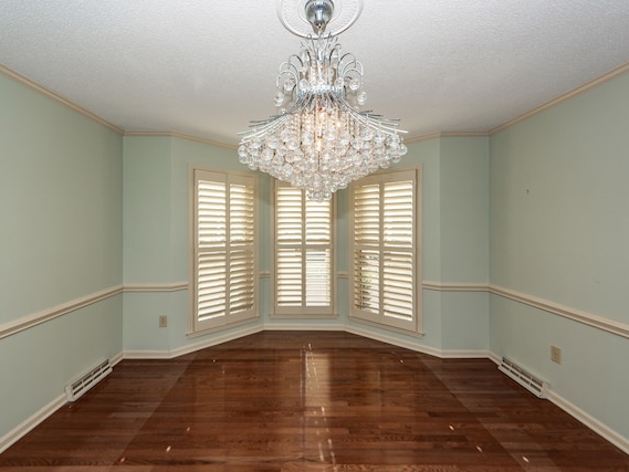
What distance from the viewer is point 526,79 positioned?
97.7 inches

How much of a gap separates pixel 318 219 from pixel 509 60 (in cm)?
272

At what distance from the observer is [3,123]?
7.00 ft

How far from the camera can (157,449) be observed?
85.1 inches

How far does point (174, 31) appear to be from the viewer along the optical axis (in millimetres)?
1819

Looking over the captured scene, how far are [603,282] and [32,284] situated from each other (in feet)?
12.9

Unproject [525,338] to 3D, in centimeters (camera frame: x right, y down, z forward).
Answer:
(188, 92, 323)

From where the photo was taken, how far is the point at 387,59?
7.15ft

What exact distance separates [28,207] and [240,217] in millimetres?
2186

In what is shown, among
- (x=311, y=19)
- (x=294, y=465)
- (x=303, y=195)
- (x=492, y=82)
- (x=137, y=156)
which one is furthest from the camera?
(x=303, y=195)

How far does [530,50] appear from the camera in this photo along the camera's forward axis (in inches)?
82.5

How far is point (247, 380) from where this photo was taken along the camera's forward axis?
10.2ft

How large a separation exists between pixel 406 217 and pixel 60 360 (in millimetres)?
3495

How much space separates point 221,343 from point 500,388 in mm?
2849

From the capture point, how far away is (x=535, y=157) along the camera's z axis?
10.2 feet

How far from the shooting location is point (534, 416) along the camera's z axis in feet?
8.66

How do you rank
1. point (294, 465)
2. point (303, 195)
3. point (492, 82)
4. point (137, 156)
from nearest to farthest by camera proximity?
point (294, 465) → point (492, 82) → point (137, 156) → point (303, 195)

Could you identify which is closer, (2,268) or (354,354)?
(2,268)

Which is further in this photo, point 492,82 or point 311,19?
point 492,82

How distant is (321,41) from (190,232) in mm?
2655

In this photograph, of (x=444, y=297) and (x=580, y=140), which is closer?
(x=580, y=140)

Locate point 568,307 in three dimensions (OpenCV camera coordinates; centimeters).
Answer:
(192, 54, 274)

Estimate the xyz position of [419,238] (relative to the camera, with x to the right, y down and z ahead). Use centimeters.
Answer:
(114, 2, 388)
